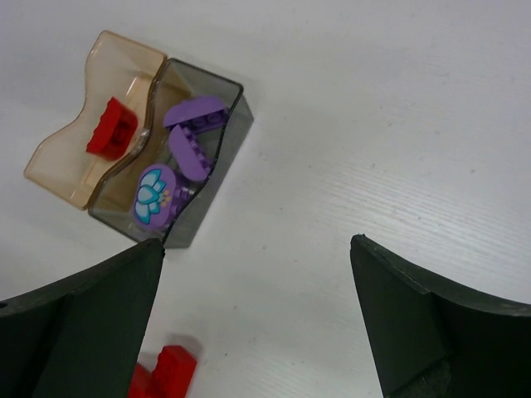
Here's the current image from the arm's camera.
Which way, right or left, should the red lego located at (x=114, y=130) be pushed, as seen from the camera, to bring it to the middle of the picture?
Right.
Suppose the short purple lego located at (x=202, y=114) and the red lego located at (x=114, y=130) switched positions. On which side of the short purple lego located at (x=202, y=114) would the red lego located at (x=114, y=130) then be, left or right?
Right.
